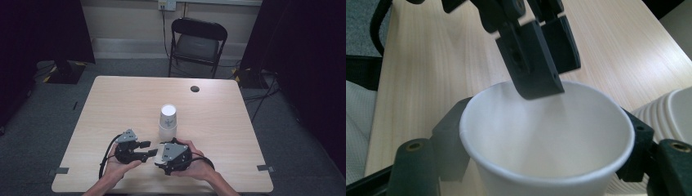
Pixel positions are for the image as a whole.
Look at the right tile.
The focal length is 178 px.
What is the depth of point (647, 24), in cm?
44.8
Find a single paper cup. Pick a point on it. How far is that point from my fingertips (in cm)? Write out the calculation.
Where the fingertips would meet: pixel (532, 108), depth ~ 11.2 cm
Single paper cup: pixel (550, 138), depth ~ 9.5 cm
Forward = object depth - fingertip depth = 9.5 - 11.2 = -1.7 cm
Right of the fingertips ~ 0.8 cm
Down from the fingertips ~ 1.5 cm
Distance = sqrt(forward**2 + right**2 + down**2) = sqrt((-1.7)**2 + 0.8**2 + 1.5**2) = 2.4 cm
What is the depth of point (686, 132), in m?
0.112
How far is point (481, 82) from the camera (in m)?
0.205
